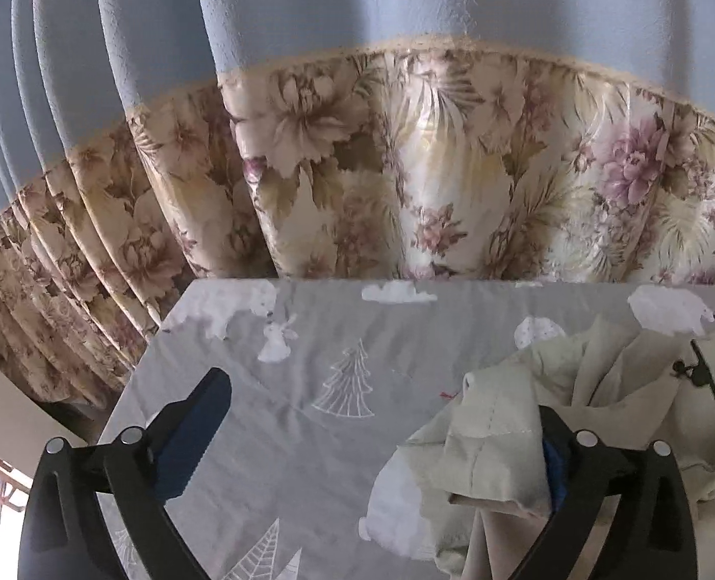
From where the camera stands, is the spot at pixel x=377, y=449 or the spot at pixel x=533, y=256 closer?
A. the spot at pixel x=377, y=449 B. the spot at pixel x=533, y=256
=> A.
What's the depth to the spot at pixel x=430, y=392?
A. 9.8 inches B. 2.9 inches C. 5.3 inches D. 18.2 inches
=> A.
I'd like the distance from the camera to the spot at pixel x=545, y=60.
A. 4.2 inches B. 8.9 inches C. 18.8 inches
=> B.
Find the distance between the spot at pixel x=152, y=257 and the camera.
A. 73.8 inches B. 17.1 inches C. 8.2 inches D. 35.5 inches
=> B.
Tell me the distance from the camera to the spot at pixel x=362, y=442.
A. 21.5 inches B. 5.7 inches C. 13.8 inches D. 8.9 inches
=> D.
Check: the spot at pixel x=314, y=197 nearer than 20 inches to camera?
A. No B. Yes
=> B.
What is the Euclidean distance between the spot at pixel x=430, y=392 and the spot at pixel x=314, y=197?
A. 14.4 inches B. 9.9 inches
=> B.
